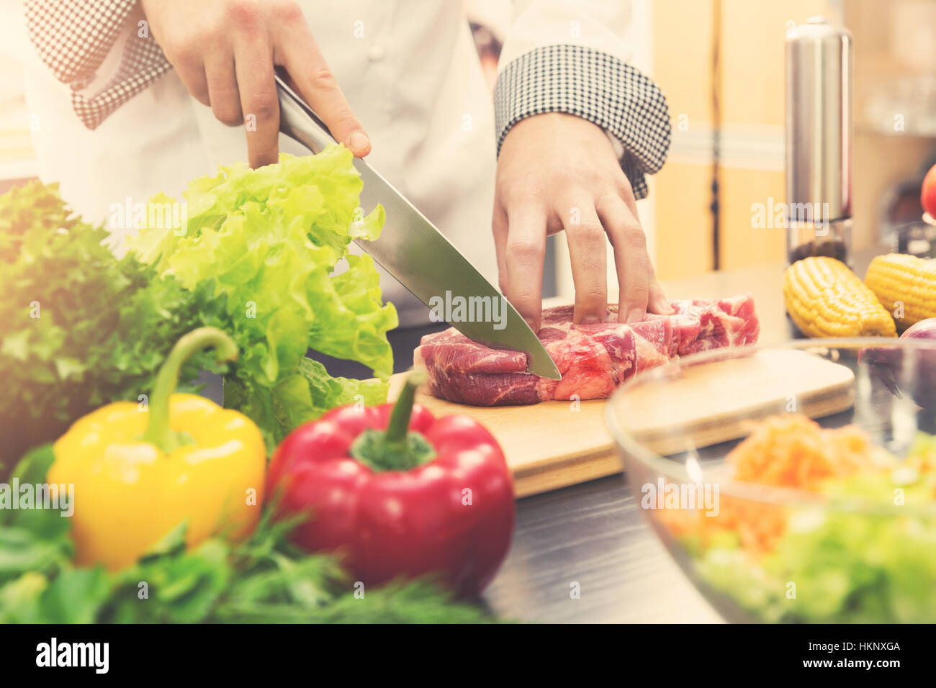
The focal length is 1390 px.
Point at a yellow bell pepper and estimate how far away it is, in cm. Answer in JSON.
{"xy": [161, 466], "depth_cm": 57.2}
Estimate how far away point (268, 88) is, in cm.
79.3
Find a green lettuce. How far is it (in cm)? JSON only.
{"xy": [283, 283], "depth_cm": 68.8}
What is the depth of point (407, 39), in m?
1.042
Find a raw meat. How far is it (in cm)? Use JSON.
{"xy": [581, 352], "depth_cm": 82.5}
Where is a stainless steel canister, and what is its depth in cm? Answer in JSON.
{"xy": [818, 140], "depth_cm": 97.5}
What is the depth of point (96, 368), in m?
0.625
